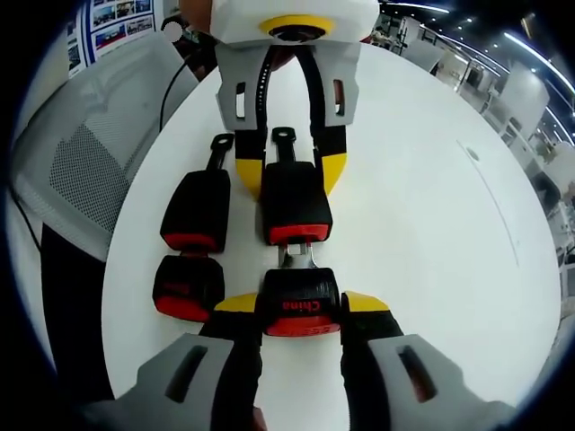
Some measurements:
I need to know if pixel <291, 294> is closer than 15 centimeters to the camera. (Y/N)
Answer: Y
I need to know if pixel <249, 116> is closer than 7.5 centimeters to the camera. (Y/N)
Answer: N
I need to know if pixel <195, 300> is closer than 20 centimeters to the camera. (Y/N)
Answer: Y
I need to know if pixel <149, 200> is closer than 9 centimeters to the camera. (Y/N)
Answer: N
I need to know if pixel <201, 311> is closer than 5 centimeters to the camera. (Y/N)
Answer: N
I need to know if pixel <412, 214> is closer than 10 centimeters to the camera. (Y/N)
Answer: N
